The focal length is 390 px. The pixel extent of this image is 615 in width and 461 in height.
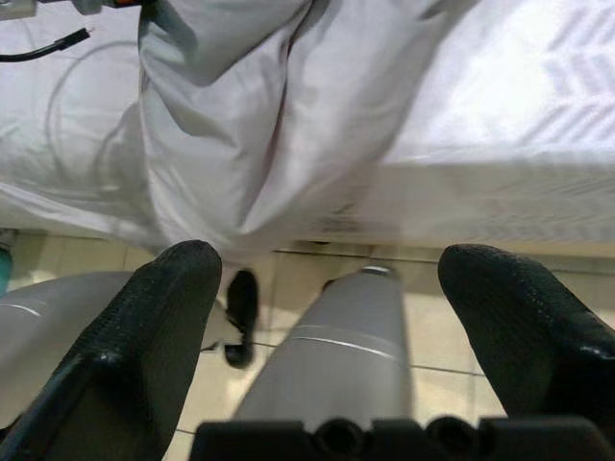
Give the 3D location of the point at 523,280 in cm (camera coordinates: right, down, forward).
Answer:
(4.1, 1.0, 7.4)

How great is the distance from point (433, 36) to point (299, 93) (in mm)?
114

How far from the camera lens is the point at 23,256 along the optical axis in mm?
950

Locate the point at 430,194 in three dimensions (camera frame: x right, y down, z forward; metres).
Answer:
(0.117, -0.032, 0.375)

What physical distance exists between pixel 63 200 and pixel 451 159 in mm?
419

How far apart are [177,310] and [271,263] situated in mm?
703

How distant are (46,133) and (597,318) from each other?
1.414 feet

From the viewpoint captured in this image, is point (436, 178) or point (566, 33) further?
point (436, 178)

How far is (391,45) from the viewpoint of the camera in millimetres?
267

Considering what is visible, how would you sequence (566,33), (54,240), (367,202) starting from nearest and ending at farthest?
(566,33) < (367,202) < (54,240)

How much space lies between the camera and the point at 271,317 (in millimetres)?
756

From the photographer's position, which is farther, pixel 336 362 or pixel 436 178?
pixel 436 178

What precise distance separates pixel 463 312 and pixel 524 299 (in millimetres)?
26

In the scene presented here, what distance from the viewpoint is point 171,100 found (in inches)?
11.42

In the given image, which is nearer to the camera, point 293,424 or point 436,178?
point 293,424

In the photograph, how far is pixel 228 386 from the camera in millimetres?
746

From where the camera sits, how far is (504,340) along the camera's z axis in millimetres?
76

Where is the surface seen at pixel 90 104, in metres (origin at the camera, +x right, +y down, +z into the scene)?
(-0.197, -0.111, 0.349)

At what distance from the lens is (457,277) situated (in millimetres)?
100

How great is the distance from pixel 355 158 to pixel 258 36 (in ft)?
0.38

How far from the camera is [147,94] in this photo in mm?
298

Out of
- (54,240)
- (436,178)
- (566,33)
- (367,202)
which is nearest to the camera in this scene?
(566,33)

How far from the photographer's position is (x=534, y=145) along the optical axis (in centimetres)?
29.3
